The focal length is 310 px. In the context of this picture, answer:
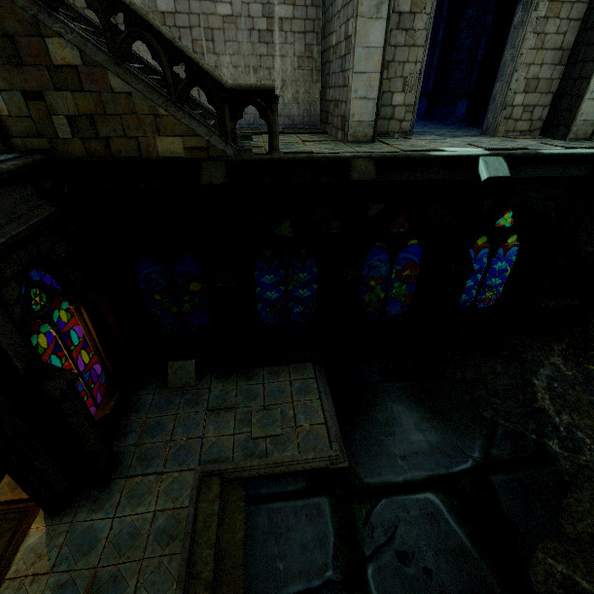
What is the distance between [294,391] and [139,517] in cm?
454

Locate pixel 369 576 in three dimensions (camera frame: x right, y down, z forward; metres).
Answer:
(1.38, 5.31, 5.88)

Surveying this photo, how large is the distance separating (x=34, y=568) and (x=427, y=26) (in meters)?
14.8

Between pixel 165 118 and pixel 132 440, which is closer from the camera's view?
pixel 165 118

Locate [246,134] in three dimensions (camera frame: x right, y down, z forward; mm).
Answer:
(-1426, -4576, 8794)

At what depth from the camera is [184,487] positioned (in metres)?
6.95

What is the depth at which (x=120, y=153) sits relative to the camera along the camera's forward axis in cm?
636

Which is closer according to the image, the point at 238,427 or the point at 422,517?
the point at 422,517

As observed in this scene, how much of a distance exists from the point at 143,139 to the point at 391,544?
31.5ft

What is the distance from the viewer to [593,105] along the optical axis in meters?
8.61

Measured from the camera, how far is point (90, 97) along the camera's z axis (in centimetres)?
582

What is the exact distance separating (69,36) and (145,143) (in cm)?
186

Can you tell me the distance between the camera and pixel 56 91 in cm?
572

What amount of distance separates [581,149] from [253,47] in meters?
9.92

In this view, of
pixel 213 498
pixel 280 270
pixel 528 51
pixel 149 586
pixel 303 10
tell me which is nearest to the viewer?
pixel 149 586

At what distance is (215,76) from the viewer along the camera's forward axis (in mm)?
5854

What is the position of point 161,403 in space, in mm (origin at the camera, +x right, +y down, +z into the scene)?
(-3827, 3036, 8858)

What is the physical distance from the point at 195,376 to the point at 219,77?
779cm

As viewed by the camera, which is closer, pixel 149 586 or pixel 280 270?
pixel 149 586

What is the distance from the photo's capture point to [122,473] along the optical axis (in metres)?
7.24

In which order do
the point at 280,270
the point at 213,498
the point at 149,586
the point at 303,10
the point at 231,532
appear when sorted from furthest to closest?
the point at 280,270 > the point at 303,10 > the point at 213,498 > the point at 231,532 > the point at 149,586

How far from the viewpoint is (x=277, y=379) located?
960 centimetres

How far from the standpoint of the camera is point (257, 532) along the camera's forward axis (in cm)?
650
